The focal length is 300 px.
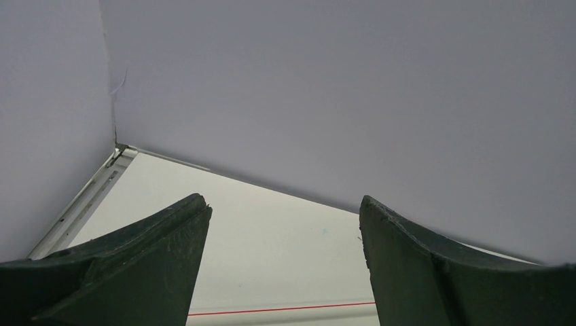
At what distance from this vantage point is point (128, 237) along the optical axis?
9.0 centimetres

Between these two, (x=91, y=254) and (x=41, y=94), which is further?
(x=41, y=94)

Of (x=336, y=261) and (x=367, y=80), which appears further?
(x=336, y=261)

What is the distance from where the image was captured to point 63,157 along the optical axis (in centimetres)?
47.6

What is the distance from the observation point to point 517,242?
751 mm

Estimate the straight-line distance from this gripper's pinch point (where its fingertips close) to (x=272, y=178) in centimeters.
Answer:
53.2

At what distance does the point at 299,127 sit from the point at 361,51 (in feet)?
0.593

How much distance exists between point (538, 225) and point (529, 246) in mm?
94

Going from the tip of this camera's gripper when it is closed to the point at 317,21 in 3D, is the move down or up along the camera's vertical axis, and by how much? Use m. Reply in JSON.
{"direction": "up", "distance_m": 0.236}

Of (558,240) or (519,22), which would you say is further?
(558,240)

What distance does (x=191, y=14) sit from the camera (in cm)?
45.5

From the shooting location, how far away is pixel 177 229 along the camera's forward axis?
0.110 metres

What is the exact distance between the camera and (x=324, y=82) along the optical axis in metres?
0.509

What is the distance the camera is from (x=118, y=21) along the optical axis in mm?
474

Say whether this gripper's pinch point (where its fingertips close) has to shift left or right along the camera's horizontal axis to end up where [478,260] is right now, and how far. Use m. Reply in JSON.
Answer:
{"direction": "right", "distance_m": 0.049}

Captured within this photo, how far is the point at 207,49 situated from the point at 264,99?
0.127 metres

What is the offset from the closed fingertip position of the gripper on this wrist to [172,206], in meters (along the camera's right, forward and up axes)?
(-0.045, -0.027, 0.000)

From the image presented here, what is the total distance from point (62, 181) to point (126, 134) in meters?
0.175

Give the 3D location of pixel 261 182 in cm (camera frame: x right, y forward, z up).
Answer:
(-7.2, 69.0, -3.7)

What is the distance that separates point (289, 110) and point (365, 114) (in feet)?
0.466

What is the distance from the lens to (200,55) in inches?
19.61

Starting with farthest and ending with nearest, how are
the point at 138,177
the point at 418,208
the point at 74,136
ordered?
the point at 418,208 > the point at 138,177 > the point at 74,136

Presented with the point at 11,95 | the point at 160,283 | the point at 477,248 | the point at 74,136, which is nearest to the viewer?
the point at 160,283

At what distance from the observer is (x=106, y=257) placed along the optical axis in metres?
0.072

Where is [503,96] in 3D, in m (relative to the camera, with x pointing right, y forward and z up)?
(0.357, 0.492, 0.118)

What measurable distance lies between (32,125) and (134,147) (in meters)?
0.263

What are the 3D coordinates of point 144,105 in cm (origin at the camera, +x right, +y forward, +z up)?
(-29.2, 57.9, 12.1)
